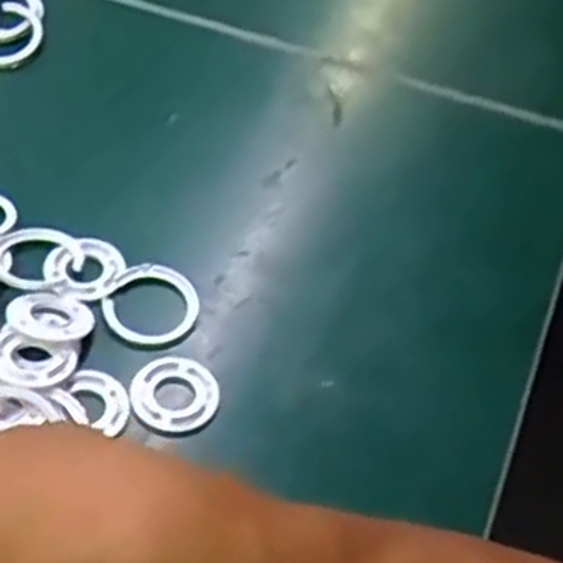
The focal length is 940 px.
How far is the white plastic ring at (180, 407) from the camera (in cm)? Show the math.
Endpoints: (129, 396), (220, 396)
Real size ≈ 4.6 cm
Size in the image = 220 − 129 = 91 px
Depth = focal length × real size / size in the image = 940 × 4.6 / 91 = 47.5 cm
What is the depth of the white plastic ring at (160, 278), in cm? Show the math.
Endpoints: (100, 306), (200, 306)
Real size ≈ 5.4 cm
Size in the image = 200 − 100 = 100 px
Depth = focal length × real size / size in the image = 940 × 5.4 / 100 = 50.8 cm
